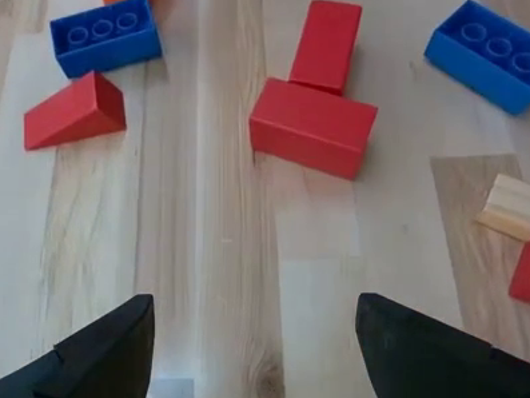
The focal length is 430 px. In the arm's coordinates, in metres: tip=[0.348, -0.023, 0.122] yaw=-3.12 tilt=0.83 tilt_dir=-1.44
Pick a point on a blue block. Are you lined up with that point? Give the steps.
Blue block: at (495, 52)
Going straight down, the gripper lands at: (264, 384)
Gap right in the picture ≈ 0.141 m
Gap up in the picture ≈ 0.171 m
Picture right, in the arm's axes = (cos(yaw), sin(yaw)) = (cos(-3.12), sin(-3.12)) = (-1.000, -0.022)
Picture up, in the arm's axes = (-sin(yaw), cos(yaw)) = (0.022, -1.000)
Move = gap right × picture right + gap up × picture up = 0.141 × (-1.000, -0.022) + 0.171 × (0.022, -1.000) = (-0.137, -0.174) m
Goal = tip + move = (0.348, -0.023) + (-0.137, -0.174) = (0.211, -0.197) m
Length of the move = √((-0.137)² + (-0.174)²) = 0.221 m
Lined up (within 0.02 m)? 0.221 ≥ 0.02, so no
